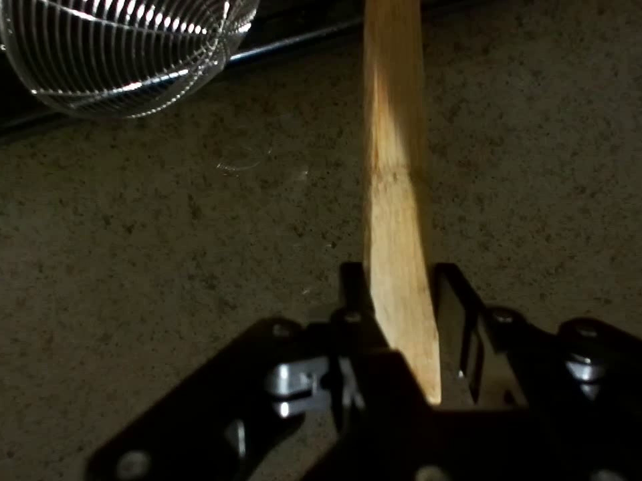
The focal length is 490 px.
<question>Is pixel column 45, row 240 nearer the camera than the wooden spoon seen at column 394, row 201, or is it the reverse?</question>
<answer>The wooden spoon seen at column 394, row 201</answer>
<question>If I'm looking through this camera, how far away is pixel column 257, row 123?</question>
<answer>43.5cm</answer>
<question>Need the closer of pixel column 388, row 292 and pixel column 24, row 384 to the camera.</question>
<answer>Pixel column 388, row 292</answer>
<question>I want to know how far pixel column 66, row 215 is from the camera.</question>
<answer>42.3cm</answer>
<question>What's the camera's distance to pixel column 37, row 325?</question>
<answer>42.6cm</answer>
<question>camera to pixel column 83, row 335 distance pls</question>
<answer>43.0cm</answer>
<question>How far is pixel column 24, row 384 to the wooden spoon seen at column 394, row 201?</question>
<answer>40.7cm</answer>
